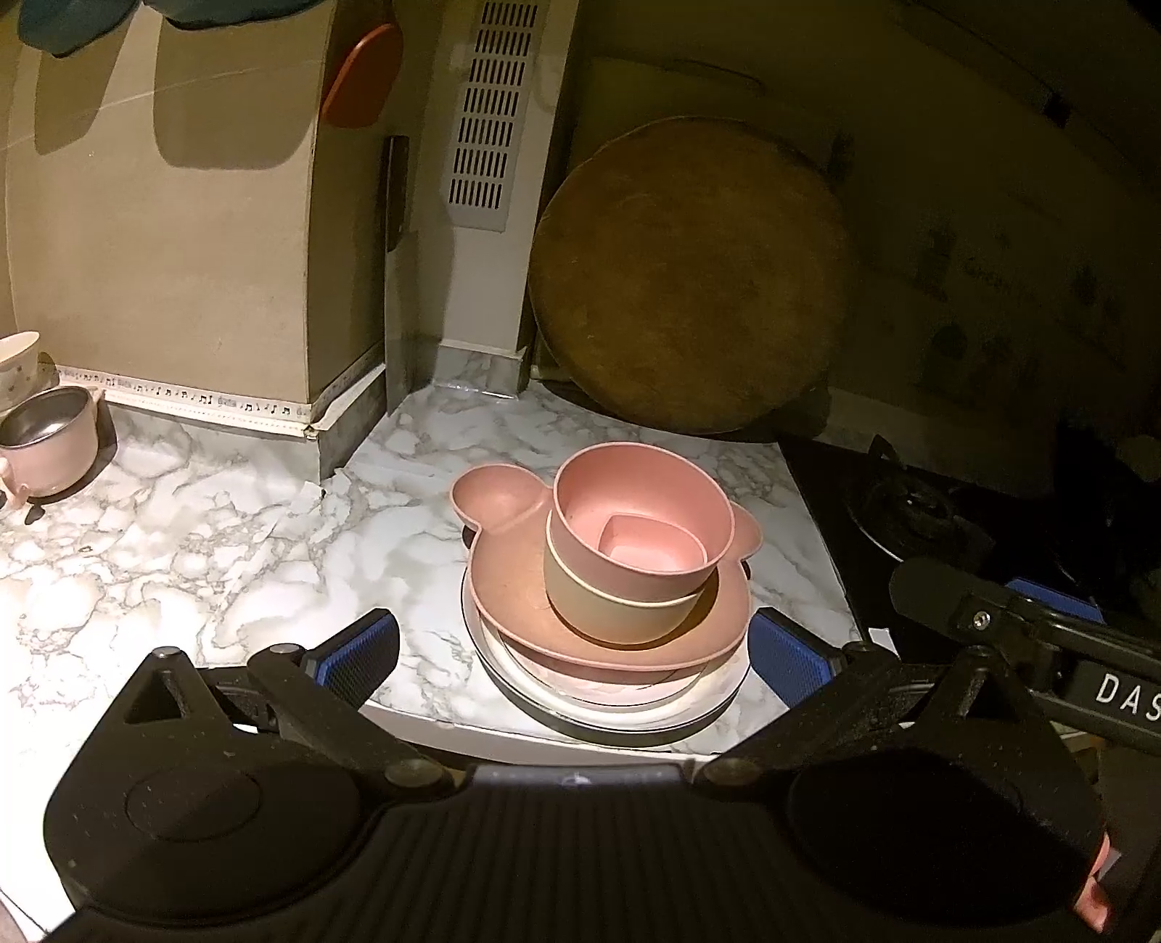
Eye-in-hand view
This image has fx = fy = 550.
Input: I'd like to know the width of the large pink bowl at (643, 525). (Unit: metres) Digits only.
Output: 0.113
Input: How far is the beige bowl at (602, 616) away from the large pink bowl at (643, 525)? (Unit: metres) Digits only.
Output: 0.073
Input: Please tell me the depth of the large pink bowl at (643, 525) as seen from the camera. (Unit: metres) Digits only.
Output: 0.362
Input: Please tell me the depth of the beige bowl at (602, 616) as seen from the camera. (Unit: metres) Digits only.
Output: 0.320
